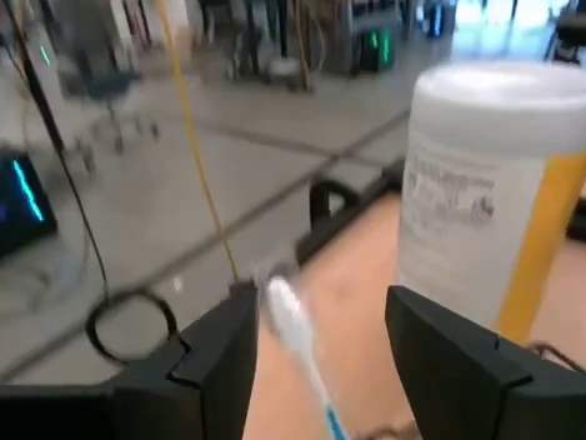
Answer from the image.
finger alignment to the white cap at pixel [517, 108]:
11.5 centimeters right and 4.3 centimeters up
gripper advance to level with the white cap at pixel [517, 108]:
12.8 centimeters
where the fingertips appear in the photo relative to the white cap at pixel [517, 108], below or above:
below
